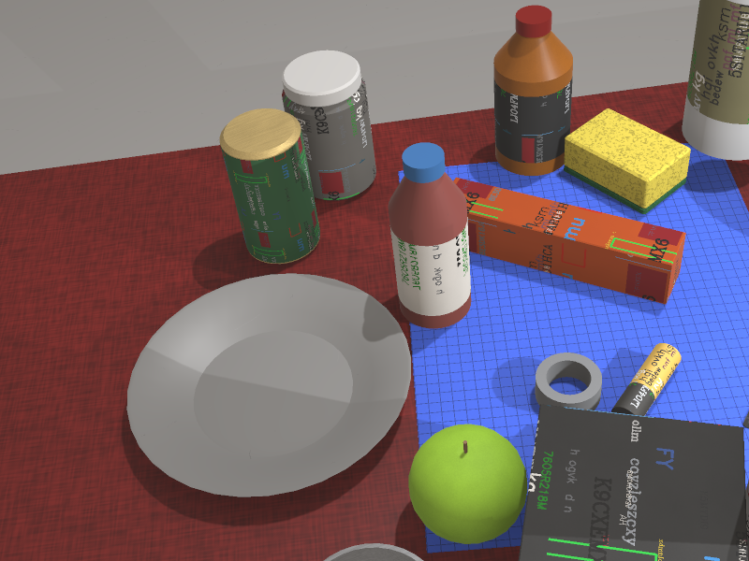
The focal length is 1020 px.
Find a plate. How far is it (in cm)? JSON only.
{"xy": [269, 385], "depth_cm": 77.8}
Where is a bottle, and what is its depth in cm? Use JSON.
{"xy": [430, 240], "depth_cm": 74.0}
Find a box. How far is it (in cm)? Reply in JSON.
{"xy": [573, 241], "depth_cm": 80.0}
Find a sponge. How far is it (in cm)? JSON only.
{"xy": [626, 160], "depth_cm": 86.9}
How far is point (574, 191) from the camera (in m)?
0.907
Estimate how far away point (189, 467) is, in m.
0.715
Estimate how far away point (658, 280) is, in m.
0.786
